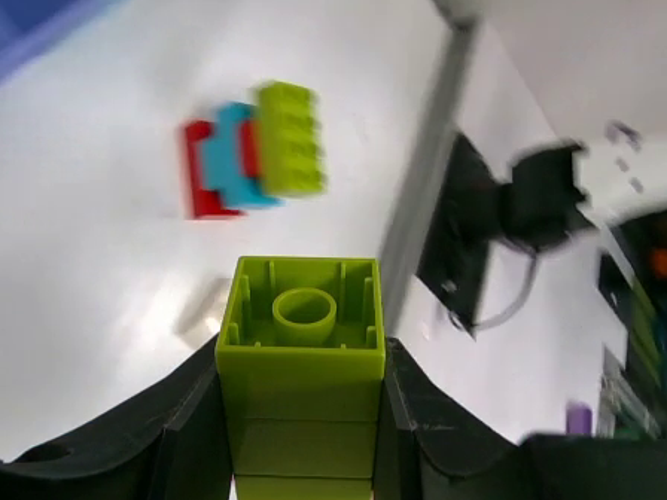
Compare the depth of the spot at pixel (565, 198) and the spot at pixel (27, 115); which is closer to the camera?
(a) the spot at pixel (27, 115)
(b) the spot at pixel (565, 198)
a
Compare the depth of the spot at pixel (292, 57) and the spot at pixel (465, 231); which is closer to the camera?
(a) the spot at pixel (292, 57)
(b) the spot at pixel (465, 231)
a
Compare the depth of the spot at pixel (76, 186) and the spot at pixel (384, 203); which is closer to the camera?
(a) the spot at pixel (76, 186)
(b) the spot at pixel (384, 203)
a
What's the length of the vector from the spot at pixel (377, 396) to the spot at pixel (565, 198)?
(a) 45.7 centimeters
(b) 75.9 centimeters
(c) 27.5 centimeters
(d) 16.6 centimeters
a
What's the z-distance of the spot at pixel (377, 396) from the camera?
(a) 6.0 centimeters
(b) 11.5 centimeters
b
What is the direct line distance between the spot at pixel (76, 186) and the spot at pixel (465, 231)?
(a) 20.6 centimeters
(b) 40.0 centimeters
b
